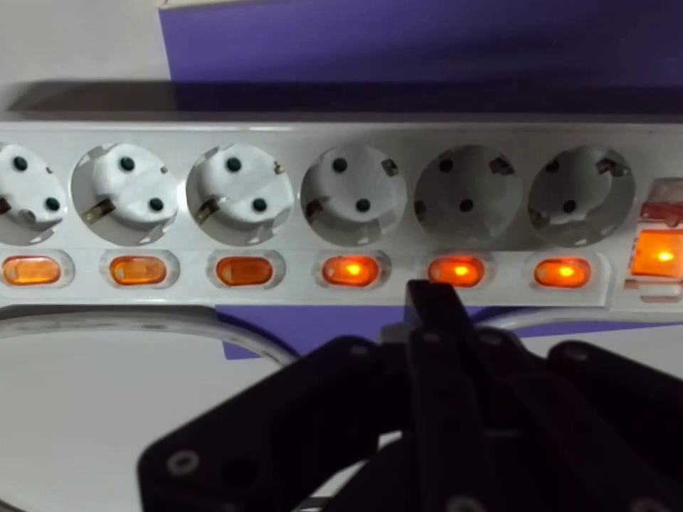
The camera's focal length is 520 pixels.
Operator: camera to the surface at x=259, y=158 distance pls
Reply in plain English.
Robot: The image puts the surface at x=259, y=158 at a depth of 202 millimeters.
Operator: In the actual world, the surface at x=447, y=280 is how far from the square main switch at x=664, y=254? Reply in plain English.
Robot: The actual distance between the surface at x=447, y=280 and the square main switch at x=664, y=254 is close to 84 millimeters.
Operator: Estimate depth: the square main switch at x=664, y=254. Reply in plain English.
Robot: The distance between the lens and the square main switch at x=664, y=254 is 204 millimeters.
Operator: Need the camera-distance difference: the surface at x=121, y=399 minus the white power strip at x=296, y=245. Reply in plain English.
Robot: Depth-wise, the surface at x=121, y=399 exceeds the white power strip at x=296, y=245 by 71 millimeters.
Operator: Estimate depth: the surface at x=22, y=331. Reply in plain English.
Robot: The camera sees the surface at x=22, y=331 at a depth of 243 millimeters.
